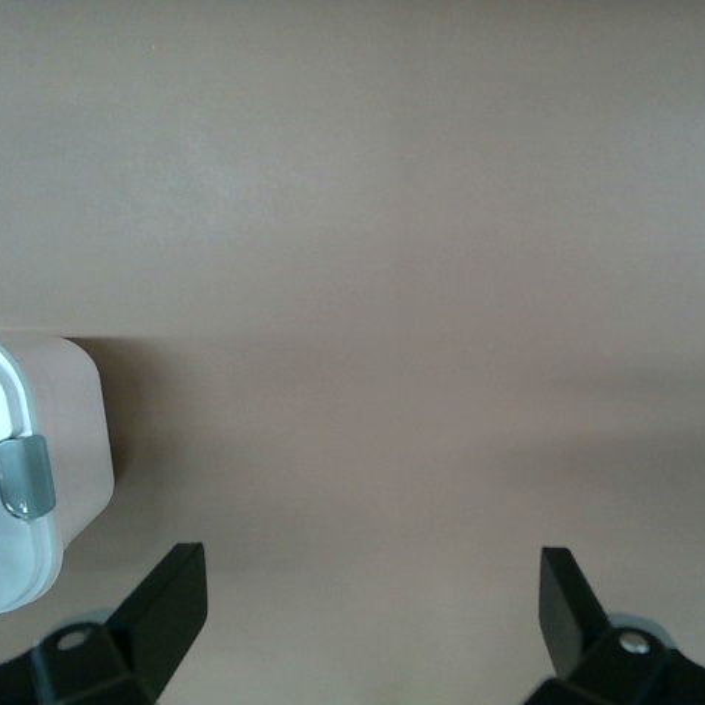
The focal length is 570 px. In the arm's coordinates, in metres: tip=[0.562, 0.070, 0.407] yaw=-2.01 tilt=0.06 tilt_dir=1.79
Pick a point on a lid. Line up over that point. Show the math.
Lid: at (3, 550)
Spot straight below the gripper: (421, 352)
Gap right in the picture ≈ -0.325 m
Gap up in the picture ≈ -0.133 m
Picture right, in the arm's axes = (cos(yaw), sin(yaw)) = (cos(-2.01), sin(-2.01)) = (-0.425, -0.905)
Picture up, in the arm's axes = (-sin(yaw), cos(yaw)) = (0.905, -0.425)
Move = gap right × picture right + gap up × picture up = -0.325 × (-0.425, -0.905) + (-0.133) × (0.905, -0.425) = (0.018, 0.351) m
Goal = tip + move = (0.562, 0.070) + (0.018, 0.351) = (0.580, 0.421) m
Distance to move = √(0.018² + 0.351²) = 0.351 m
Lined up before moving (within 0.02 m)? 0.351 ≥ 0.02, so no
